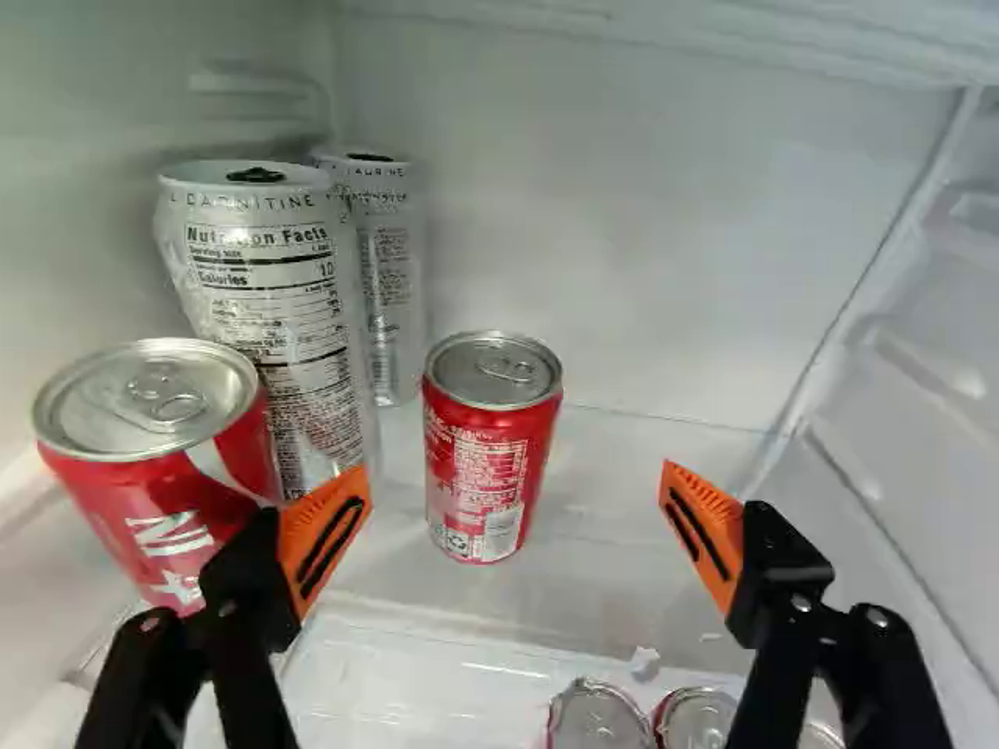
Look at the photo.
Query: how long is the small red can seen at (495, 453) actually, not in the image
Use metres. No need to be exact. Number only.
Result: 0.11
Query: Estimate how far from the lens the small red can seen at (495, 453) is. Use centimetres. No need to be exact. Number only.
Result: 14
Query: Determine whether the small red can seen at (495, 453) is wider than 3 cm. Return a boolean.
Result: True
